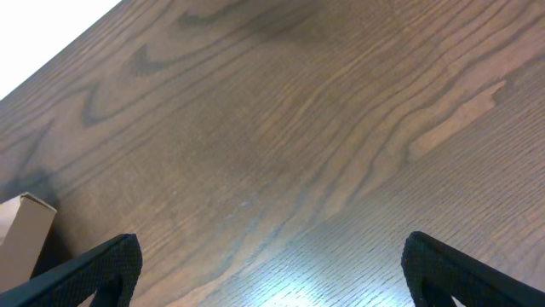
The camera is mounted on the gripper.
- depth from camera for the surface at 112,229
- The photo places the surface at 112,229 at a depth of 13.0 in.
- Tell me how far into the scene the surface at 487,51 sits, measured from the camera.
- The surface at 487,51 lies at roughly 11.0 in from the camera.
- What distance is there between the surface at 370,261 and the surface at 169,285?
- The segment joining the surface at 370,261 and the surface at 169,285 has a length of 9.0 in.
